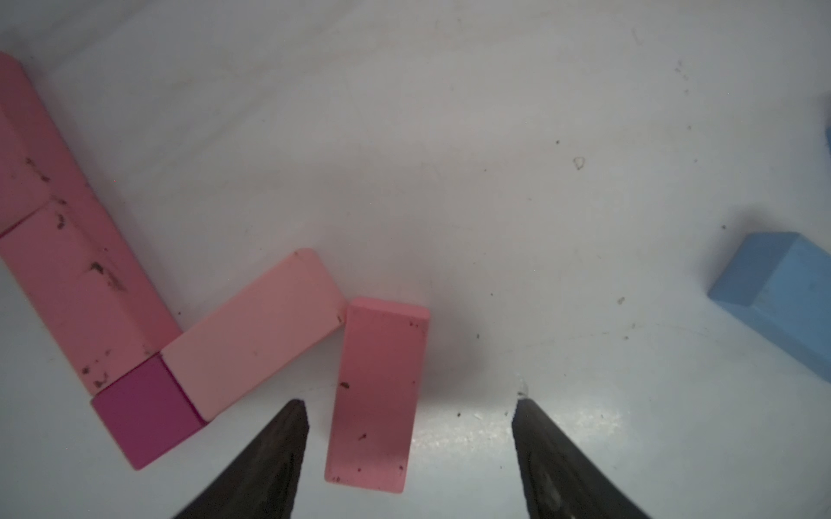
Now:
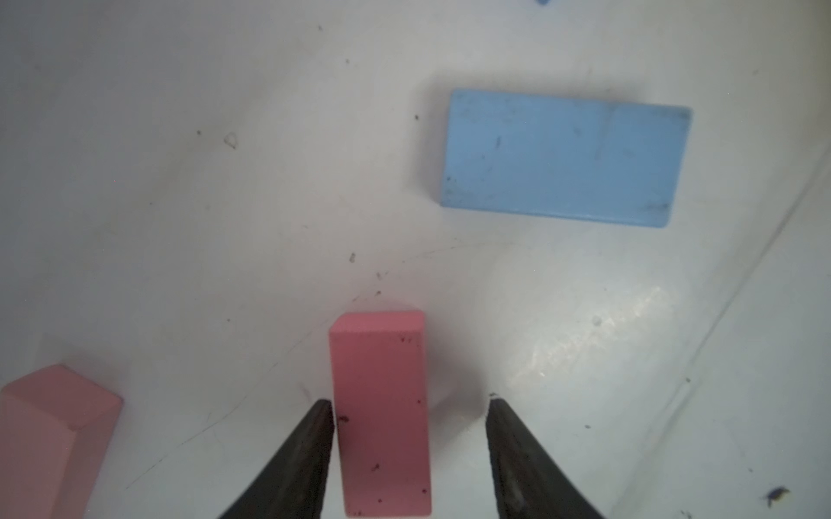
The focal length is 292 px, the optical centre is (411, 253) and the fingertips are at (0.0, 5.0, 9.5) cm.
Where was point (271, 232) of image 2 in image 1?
[567, 248]
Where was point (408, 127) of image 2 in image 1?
[714, 231]
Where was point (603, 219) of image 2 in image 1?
out of view
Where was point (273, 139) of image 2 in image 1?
[610, 181]
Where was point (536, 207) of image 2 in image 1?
[813, 343]
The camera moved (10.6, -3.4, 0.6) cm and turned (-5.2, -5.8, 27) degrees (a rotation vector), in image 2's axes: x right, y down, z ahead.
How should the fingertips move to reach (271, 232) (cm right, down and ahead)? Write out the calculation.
Same point in image 1: (567, 248)
Lens distortion: small
Corrected for the turn = (567, 248) rotated by (5.2, 5.8, -27) degrees = (582, 138)
Shift in x = 582 − 271 = 311 px
Pixels from centre = 582 − 411 = 171 px
Depth = (focal length × move right − pixels from centre × move ahead) ÷ shift = (292 × 10.6 − 171 × 0.6) ÷ 311 = (3095.2 − 102.6) ÷ 311 = 2992.6 ÷ 311 = 9.6 cm
Right of the camera = (x − centre x) × depth ÷ focal length = (271 − 411) × 9.6 ÷ 292 = -4.6 cm
Down from the camera = (y − centre y) × depth ÷ focal length = (232 − 253) × 9.6 ÷ 292 = -0.7 cm
Offset = (right, down, depth) − fingertips = (-4.6, -0.7, 9.6) − (0.0, 5.0, 9.5) = (-4.6, -5.7, 0.1) cm
Between the fingers? no
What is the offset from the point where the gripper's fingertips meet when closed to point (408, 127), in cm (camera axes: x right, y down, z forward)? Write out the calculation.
Same point in image 1: (714, 231)
Lens distortion: small
Corrected for the turn = (714, 231) rotated by (5.2, 5.8, -27) degrees = (736, 36)
Shift in x = 736 − 408 = 328 px
Pixels from centre = 736 − 411 = 325 px
Depth = (focal length × move right − pixels from centre × move ahead) ÷ shift = (292 × 10.6 − 325 × 0.6) ÷ 328 = (3095.2 − 195) ÷ 328 = 2900.2 ÷ 328 = 8.8 cm
Right of the camera ≈ -0.1 cm
Down from the camera ≈ -3.6 cm
Offset = (right, down, depth) − fingertips = (-0.1, -3.6, 8.8) − (0.0, 5.0, 9.5) = (-0.1, -8.6, -0.7) cm
Between the fingers? no
